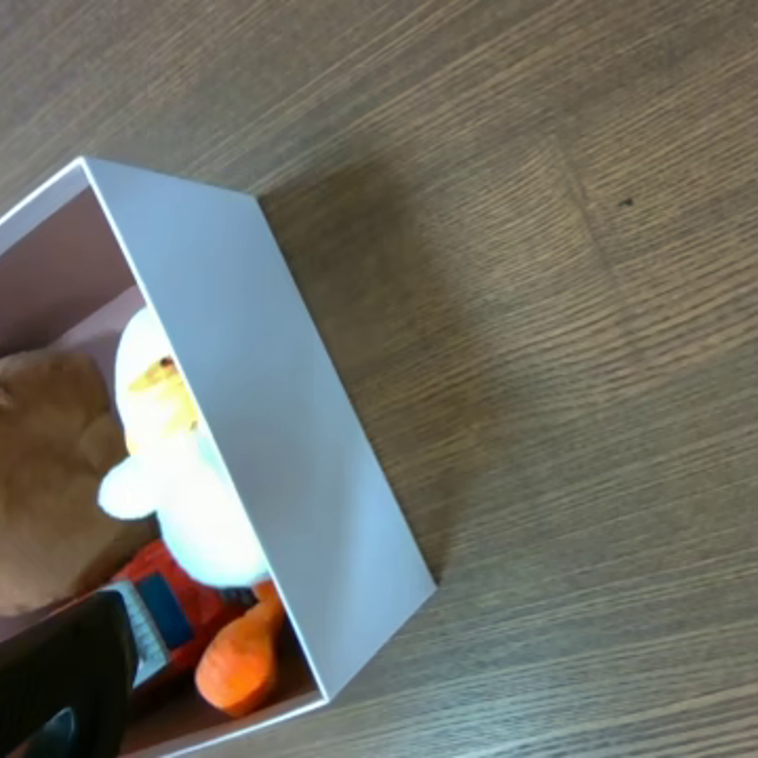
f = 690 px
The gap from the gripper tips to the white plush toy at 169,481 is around 20 cm.
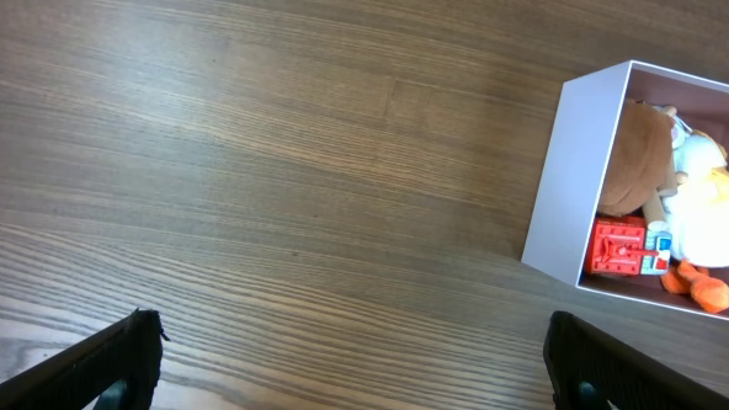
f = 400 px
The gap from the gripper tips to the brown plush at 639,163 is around 34 cm.
